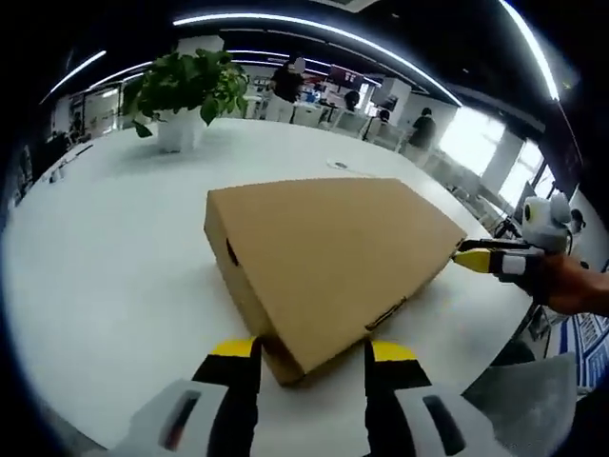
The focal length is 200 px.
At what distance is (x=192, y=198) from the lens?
0.927 feet

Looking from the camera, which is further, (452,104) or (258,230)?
(452,104)

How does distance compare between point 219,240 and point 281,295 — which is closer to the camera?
point 281,295

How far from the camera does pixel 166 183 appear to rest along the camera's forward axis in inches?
11.63

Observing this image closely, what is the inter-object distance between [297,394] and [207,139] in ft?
2.239

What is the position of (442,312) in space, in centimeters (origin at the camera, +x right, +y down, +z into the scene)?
(19.1, 9.5, 24.2)

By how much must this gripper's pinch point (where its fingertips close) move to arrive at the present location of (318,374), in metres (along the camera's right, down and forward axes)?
(0.007, 0.061, 0.029)

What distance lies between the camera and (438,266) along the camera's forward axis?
0.166m

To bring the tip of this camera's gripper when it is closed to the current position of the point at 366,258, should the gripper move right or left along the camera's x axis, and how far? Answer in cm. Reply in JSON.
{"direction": "right", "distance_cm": 4.3}

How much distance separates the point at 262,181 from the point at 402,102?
6081 millimetres

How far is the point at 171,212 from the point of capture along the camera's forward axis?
0.246 m

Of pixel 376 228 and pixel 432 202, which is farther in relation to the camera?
pixel 432 202

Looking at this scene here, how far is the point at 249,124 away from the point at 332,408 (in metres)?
0.982

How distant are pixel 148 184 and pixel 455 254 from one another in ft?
1.715

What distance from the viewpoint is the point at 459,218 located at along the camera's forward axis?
23.05 inches

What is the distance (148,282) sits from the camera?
16.3 cm

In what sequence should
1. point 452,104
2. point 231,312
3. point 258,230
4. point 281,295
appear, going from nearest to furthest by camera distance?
point 281,295 → point 258,230 → point 231,312 → point 452,104

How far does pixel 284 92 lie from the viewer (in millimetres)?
2012

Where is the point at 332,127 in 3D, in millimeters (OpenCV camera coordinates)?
(236, -1531, 2195)

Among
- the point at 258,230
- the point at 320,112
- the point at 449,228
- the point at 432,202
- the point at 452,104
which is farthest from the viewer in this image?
the point at 452,104

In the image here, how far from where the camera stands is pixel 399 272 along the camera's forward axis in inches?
5.76

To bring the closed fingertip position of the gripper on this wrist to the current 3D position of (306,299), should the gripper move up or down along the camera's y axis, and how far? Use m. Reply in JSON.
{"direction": "up", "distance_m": 0.021}

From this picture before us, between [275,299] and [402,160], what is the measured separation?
1.165 m

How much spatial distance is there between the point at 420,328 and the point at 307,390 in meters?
0.159

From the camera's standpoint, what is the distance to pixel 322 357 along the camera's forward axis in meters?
0.092

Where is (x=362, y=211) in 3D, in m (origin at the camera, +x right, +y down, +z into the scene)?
(0.047, -0.036, 0.192)

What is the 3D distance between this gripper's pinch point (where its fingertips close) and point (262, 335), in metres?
0.032
